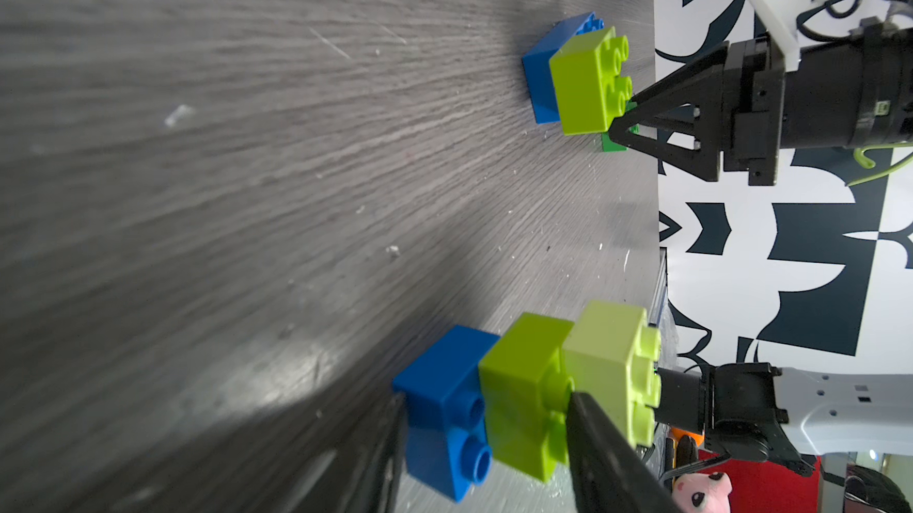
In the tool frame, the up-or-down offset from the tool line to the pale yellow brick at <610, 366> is 1.8 cm up.
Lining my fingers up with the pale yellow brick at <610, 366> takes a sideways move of 3.4 cm right.
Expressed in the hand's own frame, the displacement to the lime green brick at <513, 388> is 1.0 cm right, 1.5 cm up and 0.3 cm back.
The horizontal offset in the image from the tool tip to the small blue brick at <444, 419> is 0.7 cm left.
